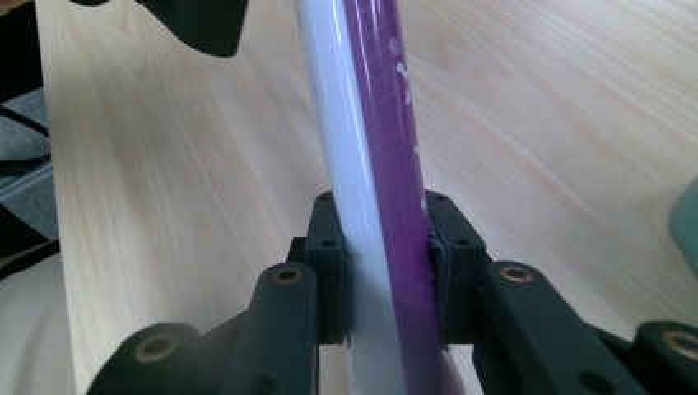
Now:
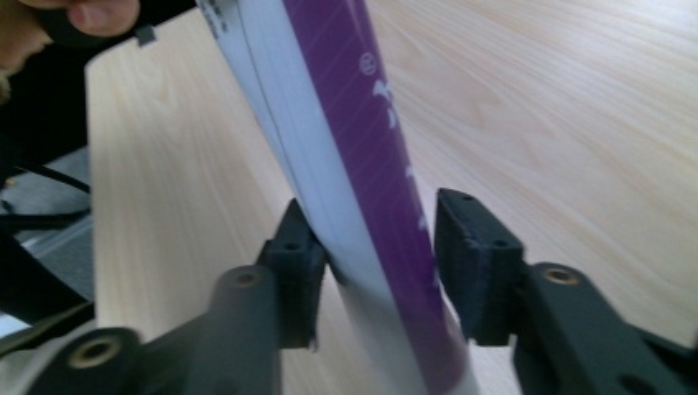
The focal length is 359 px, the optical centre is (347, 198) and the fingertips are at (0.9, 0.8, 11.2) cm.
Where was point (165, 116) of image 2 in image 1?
[125, 45]
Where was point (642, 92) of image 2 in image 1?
[596, 39]
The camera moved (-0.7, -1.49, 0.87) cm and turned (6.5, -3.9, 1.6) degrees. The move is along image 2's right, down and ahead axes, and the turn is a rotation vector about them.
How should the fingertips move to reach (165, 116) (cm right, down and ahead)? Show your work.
In image 1: (125, 45)
Lens distortion: small
Corrected for the turn = (125, 45) rotated by (-6.5, 3.9, -1.6) degrees = (162, 101)
Disparity in y = 101 − 116 = -15 px
Pixels from centre = 101 − 198 = -97 px
Depth = (focal length × move down − pixels from centre × move ahead) / disparity = (359 × (-1.49) − (-97) × 0.87) / (-15) = (-534.91 − (-84.39)) / (-15) = -450.52 / (-15) = 30.0 cm
Right of the camera ≈ -15.3 cm
Down from the camera ≈ -7.0 cm
Offset = (right, down, depth) − fingertips = (-15.3, -7.0, 30.0) − (0.9, 0.8, 11.2) = (-16.2, -7.8, 18.8) cm
Between the fingers? no
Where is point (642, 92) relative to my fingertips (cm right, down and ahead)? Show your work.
In image 1: (596, 39)
Lens distortion: small
Corrected for the turn = (596, 39) rotated by (-6.5, 3.9, -1.6) degrees = (618, 72)
Disparity in x = 618 − 642 = -24 px
Pixels from centre = 618 − 347 = 271 px
Depth = (focal length × move right − pixels from centre × move ahead) / disparity = (359 × (-0.7) − 271 × 0.87) / (-24) = (-251.3 − 235.77) / (-24) = -487.07 / (-24) = 20.3 cm
Right of the camera ≈ 16.9 cm
Down from the camera ≈ -6.0 cm
Offset = (right, down, depth) − fingertips = (16.9, -6.0, 20.3) − (0.9, 0.8, 11.2) = (16.0, -6.8, 9.1) cm
Between the fingers? no
